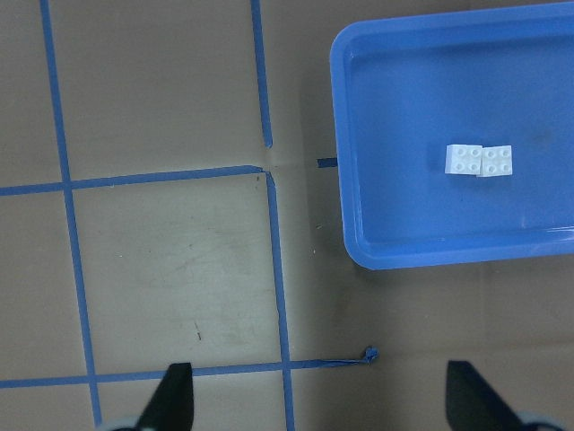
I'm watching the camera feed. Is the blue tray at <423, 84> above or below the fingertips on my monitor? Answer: Above.
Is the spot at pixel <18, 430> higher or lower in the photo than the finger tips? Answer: Lower.
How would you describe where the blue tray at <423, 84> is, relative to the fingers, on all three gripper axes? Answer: 137 millimetres to the right; 171 millimetres up; 333 millimetres forward.
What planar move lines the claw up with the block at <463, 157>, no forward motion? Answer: 176 millimetres to the right; 89 millimetres up.
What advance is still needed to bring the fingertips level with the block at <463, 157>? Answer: 310 millimetres.
